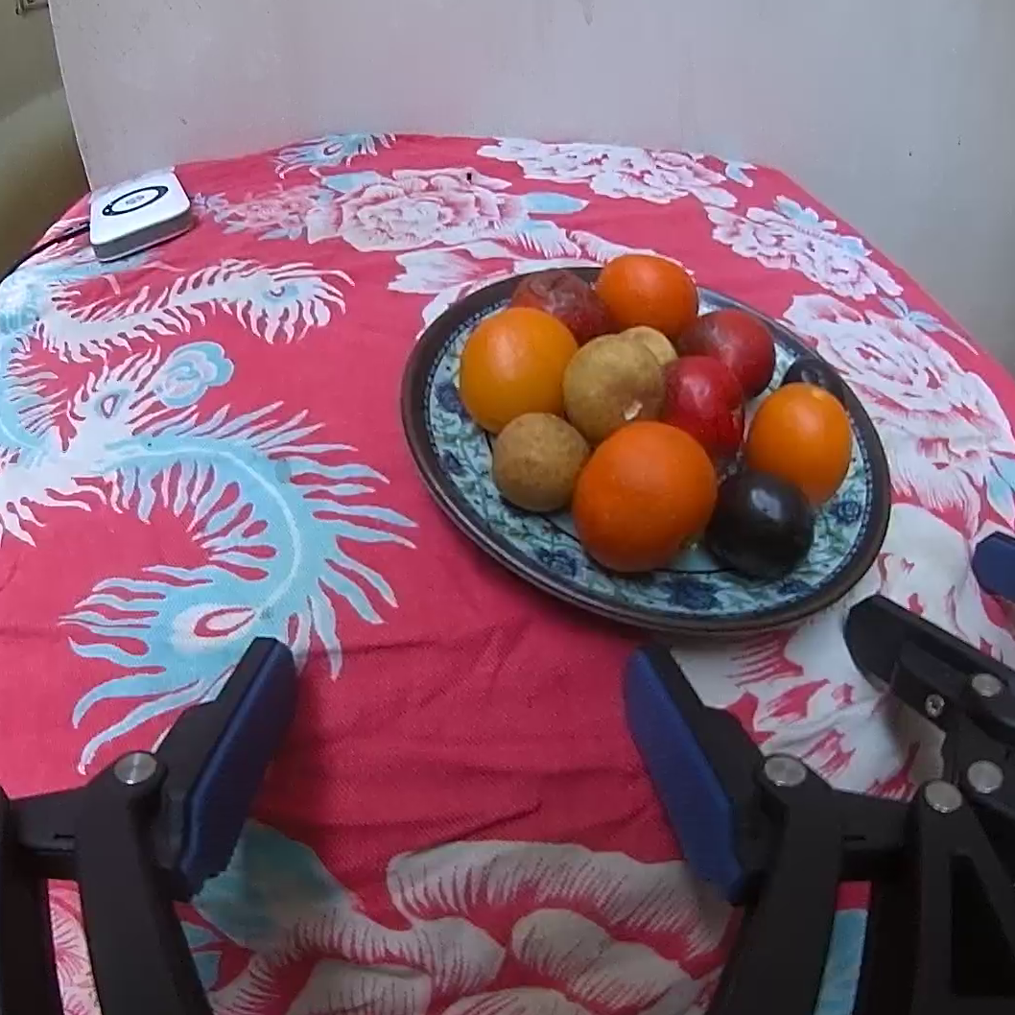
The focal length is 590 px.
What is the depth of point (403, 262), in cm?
23.9
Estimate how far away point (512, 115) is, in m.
0.355
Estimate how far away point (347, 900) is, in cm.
9.1
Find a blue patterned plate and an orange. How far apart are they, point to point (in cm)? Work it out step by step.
Blue patterned plate: pixel (691, 598), depth ≈ 12.7 cm
Orange: pixel (643, 498), depth ≈ 11.5 cm
Difference across the image ≈ 2.9 cm
Depth difference = 12.7 − 11.5 = 1.2 cm
Distance = √(difference across the image² + depth difference²) = √(2.9² + 1.2²) = 3.1 cm
